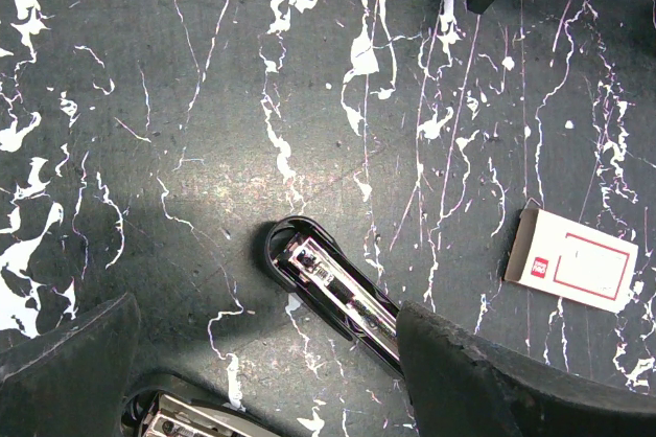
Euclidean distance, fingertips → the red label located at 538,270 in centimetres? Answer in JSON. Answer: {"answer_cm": 16.0}
